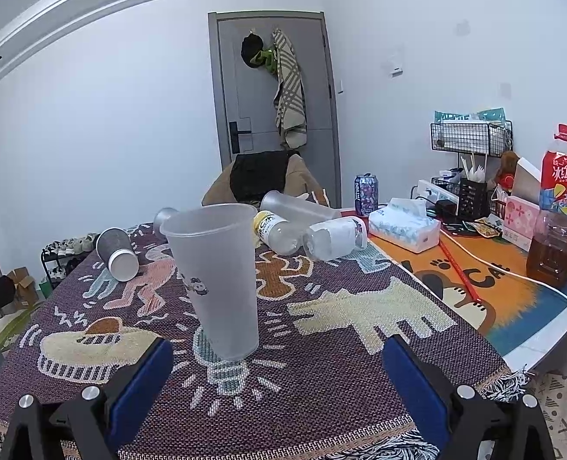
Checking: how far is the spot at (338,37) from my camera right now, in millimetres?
1527
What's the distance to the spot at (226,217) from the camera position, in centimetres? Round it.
27
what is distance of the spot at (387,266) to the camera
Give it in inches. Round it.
16
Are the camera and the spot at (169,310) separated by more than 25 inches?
No.
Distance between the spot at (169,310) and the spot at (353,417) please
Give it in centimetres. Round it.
29
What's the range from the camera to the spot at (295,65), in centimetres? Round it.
165
